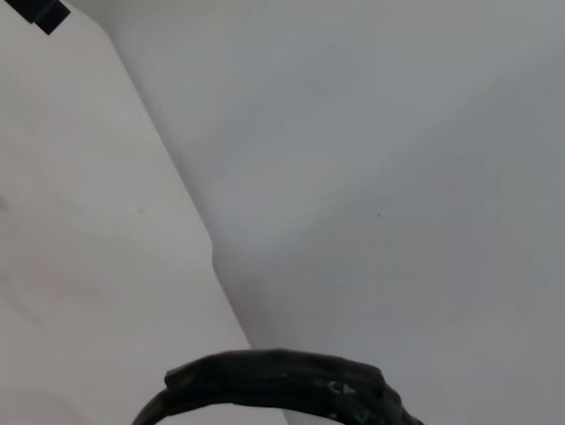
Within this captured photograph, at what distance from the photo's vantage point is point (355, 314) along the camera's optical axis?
51.1cm

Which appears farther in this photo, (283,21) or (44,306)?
(283,21)

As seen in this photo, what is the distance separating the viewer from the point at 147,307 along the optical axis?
43.8 cm

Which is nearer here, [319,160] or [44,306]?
[44,306]

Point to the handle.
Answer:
[293, 379]

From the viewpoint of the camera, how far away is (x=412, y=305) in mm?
483

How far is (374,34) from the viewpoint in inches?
22.68

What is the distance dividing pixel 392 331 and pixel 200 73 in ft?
1.30

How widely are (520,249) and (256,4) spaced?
1.367ft

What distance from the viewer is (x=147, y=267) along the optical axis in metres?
0.48

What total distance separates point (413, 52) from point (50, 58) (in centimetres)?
36.8

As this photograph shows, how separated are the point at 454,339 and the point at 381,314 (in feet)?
0.21

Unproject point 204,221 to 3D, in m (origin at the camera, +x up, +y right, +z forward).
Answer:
(-0.010, -0.084, 0.637)

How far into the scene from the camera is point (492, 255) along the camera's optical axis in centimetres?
45.6

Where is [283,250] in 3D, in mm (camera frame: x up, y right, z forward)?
(-37, 1, 572)

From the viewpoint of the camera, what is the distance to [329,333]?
52.0 centimetres

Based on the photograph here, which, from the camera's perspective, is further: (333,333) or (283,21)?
(283,21)

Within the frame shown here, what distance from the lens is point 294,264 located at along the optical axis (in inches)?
22.09
